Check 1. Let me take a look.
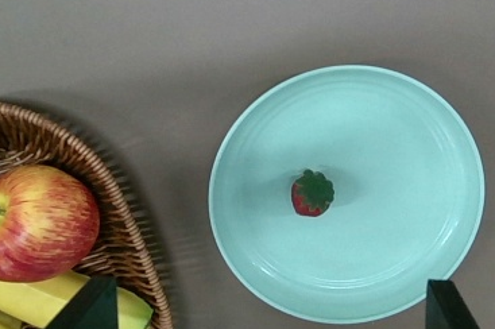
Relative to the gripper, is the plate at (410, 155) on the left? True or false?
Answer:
False
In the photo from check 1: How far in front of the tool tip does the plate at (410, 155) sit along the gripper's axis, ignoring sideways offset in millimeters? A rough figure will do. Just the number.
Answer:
222
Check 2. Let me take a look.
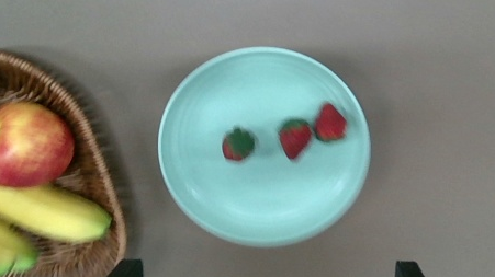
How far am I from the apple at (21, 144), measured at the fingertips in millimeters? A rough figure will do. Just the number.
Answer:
275
